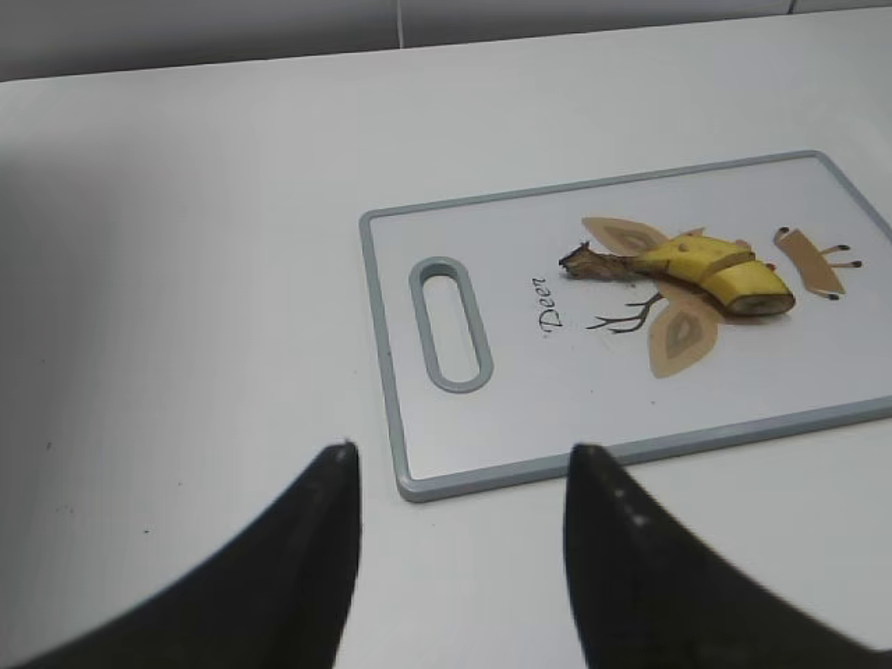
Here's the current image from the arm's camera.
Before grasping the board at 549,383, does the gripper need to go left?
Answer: no
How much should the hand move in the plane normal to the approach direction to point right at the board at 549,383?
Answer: 55 mm right; 108 mm down
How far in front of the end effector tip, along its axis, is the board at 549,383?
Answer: 262 mm
